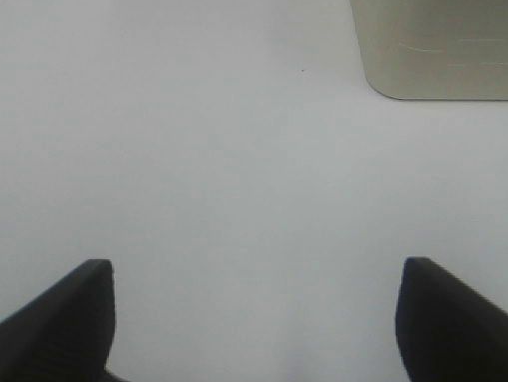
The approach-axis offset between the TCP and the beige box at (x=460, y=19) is 25.9 cm.
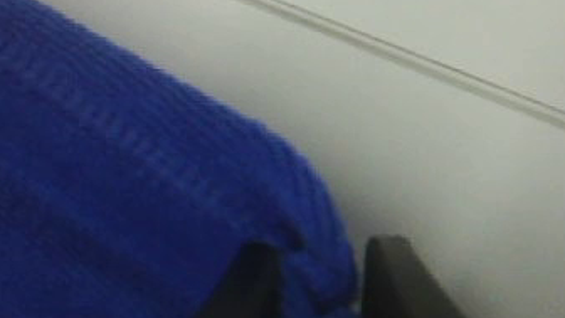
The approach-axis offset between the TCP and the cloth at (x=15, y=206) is 3.3 cm.
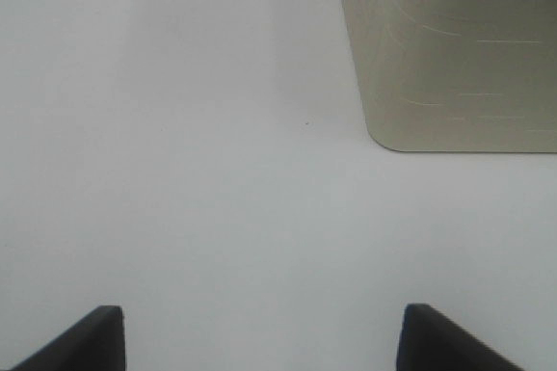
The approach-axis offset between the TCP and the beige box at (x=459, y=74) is 25.9 cm.
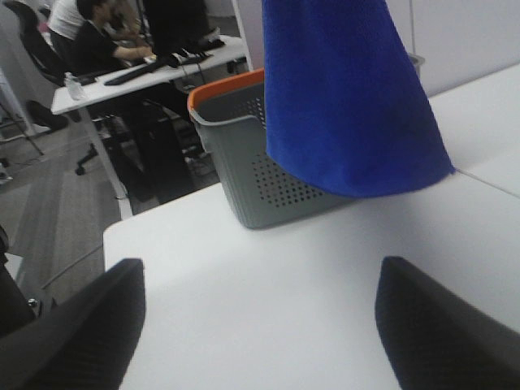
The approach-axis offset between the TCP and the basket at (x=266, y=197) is 37.2 cm.
